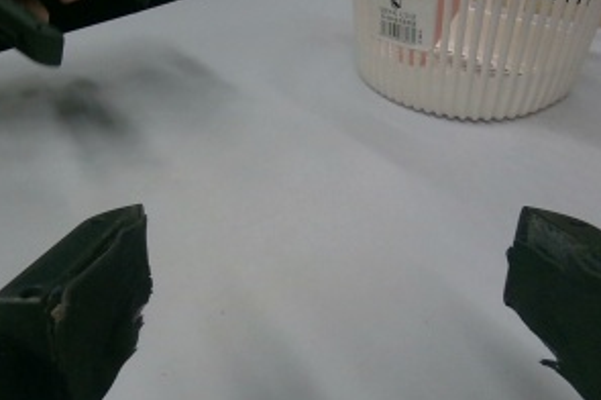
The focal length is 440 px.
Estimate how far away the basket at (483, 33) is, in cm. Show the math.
Actual span ≈ 13.9 cm
Edge pixels: (355, 40), (591, 40)
Apparent span = 591 − 355 = 236 px
Depth = focal length × actual span ÷ apparent span = 440 × 13.9 ÷ 236 = 25.9 cm
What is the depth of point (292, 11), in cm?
46.8
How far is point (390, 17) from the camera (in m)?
0.261
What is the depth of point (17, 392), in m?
0.065
